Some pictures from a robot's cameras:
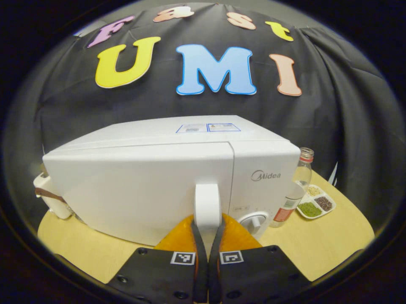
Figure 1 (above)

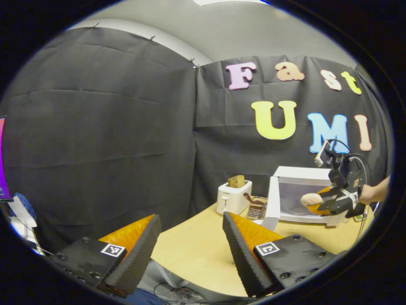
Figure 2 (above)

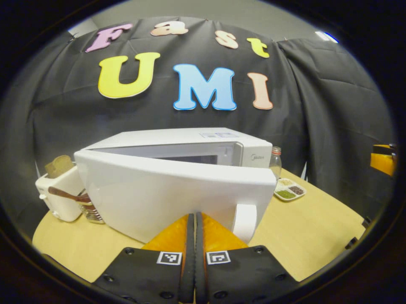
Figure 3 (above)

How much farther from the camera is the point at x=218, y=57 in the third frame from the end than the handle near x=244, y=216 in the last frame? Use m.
0.355 m
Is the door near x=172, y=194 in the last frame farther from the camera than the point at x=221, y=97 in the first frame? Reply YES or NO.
NO
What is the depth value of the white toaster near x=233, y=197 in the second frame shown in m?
around 0.596 m
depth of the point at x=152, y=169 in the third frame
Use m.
around 0.144 m
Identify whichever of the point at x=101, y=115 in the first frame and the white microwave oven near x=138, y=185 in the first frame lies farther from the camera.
the point at x=101, y=115 in the first frame
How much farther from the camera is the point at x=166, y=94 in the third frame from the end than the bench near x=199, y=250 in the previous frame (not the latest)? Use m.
0.161 m
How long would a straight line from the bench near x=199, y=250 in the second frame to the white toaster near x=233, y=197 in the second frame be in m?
around 0.319 m
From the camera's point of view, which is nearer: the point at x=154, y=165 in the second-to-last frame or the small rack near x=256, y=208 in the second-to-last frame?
the small rack near x=256, y=208 in the second-to-last frame
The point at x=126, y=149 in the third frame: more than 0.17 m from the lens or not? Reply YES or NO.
YES
